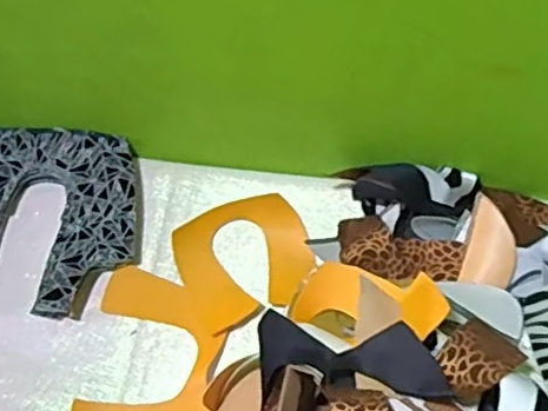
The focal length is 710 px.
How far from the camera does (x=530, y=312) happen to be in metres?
0.541

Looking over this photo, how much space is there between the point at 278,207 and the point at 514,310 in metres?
0.231

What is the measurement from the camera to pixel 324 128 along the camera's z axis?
65.0 cm

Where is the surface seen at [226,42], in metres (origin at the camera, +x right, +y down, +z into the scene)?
(-0.038, -0.130, 0.592)

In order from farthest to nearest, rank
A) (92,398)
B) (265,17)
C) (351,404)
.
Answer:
1. (92,398)
2. (265,17)
3. (351,404)

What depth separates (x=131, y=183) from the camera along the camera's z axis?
2.276 ft

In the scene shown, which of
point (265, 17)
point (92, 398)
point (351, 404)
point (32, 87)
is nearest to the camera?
point (351, 404)

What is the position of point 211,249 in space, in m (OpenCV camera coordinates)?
(-0.059, 0.042, 0.668)

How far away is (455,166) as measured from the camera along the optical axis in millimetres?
655

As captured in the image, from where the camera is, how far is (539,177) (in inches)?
25.37

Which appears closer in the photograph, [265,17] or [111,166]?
[265,17]

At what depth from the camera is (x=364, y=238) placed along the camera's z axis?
618 millimetres

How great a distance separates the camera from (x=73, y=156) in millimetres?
701

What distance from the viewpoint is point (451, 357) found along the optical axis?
47.0 cm

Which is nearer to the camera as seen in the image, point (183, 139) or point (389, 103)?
point (389, 103)

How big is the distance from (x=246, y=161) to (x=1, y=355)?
11.63 inches

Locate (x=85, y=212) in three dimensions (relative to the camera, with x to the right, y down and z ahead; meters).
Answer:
(-0.178, 0.008, 0.674)

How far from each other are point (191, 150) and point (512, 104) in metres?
0.310

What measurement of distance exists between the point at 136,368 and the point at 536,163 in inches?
15.62

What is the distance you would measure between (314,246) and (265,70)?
163 mm

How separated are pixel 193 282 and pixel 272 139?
6.04 inches

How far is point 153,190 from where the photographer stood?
2.324 feet

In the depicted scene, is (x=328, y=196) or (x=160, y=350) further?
(x=328, y=196)
